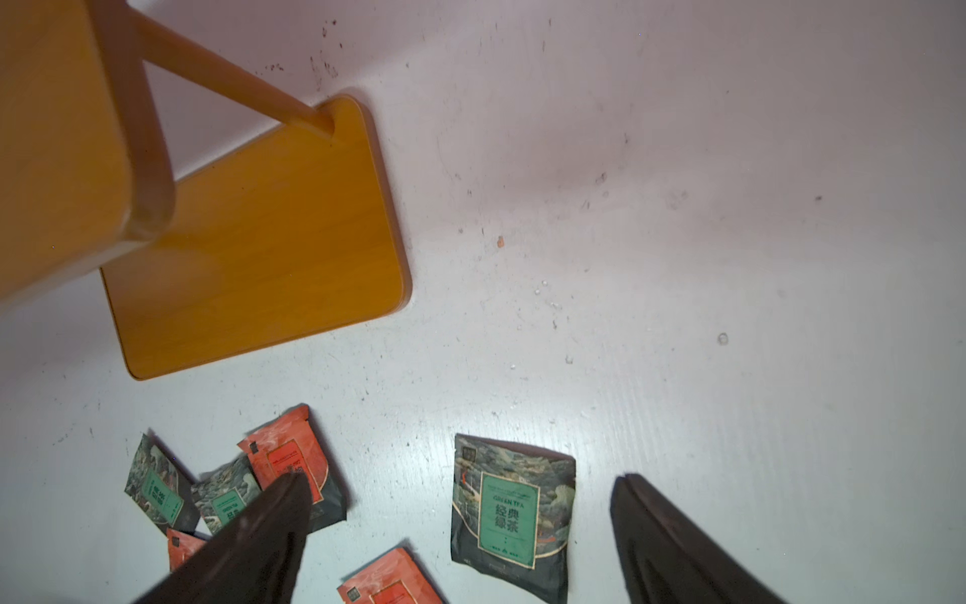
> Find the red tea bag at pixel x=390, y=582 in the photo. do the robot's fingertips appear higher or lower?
Higher
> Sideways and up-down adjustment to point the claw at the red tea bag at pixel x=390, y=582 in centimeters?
Left 5.8 cm and down 20.0 cm
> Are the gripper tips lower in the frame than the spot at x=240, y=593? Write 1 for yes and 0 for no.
0
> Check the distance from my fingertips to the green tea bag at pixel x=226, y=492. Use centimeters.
Around 30.1 cm
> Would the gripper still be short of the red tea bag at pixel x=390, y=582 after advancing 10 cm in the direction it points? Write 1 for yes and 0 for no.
0
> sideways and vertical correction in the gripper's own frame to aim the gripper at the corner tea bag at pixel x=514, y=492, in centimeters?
Right 3.0 cm and down 11.3 cm
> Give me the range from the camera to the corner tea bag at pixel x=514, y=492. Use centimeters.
Around 21.9 cm
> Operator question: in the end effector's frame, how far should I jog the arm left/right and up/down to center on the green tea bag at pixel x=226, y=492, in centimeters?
Left 20.7 cm and down 17.7 cm
